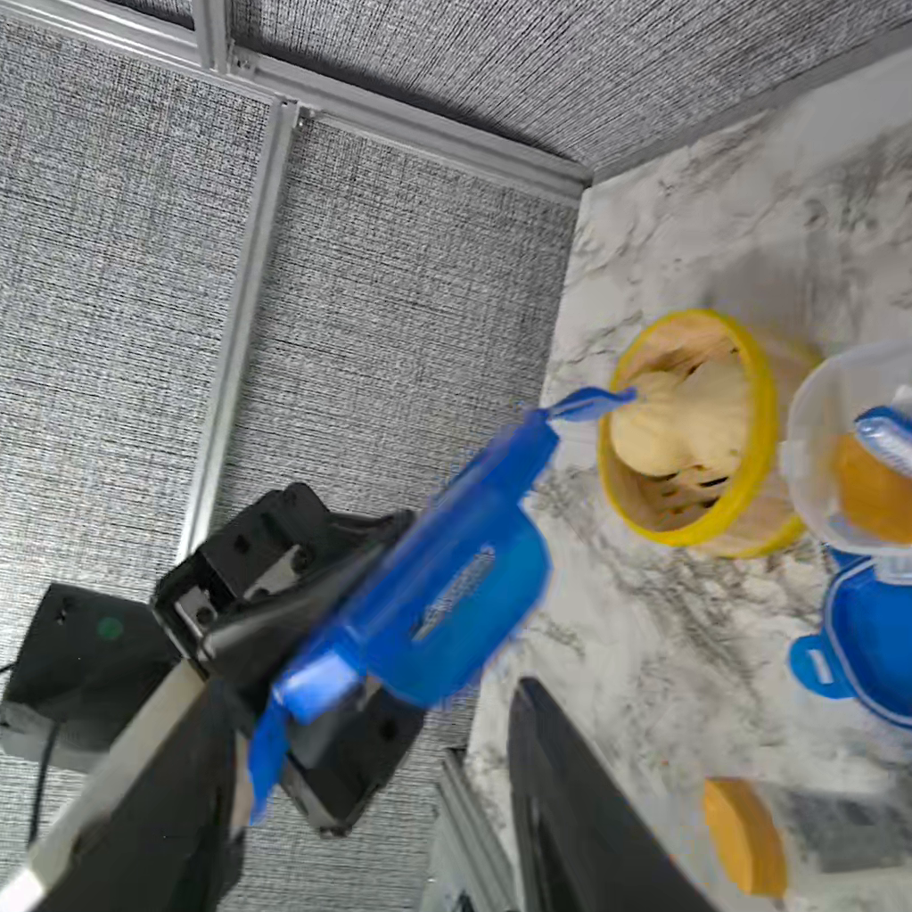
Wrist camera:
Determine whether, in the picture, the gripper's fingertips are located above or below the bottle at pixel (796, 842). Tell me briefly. In the picture, the gripper's fingertips are above the bottle at pixel (796, 842).
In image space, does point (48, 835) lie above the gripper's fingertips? No.
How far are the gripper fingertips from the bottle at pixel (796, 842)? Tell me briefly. 297 mm away.
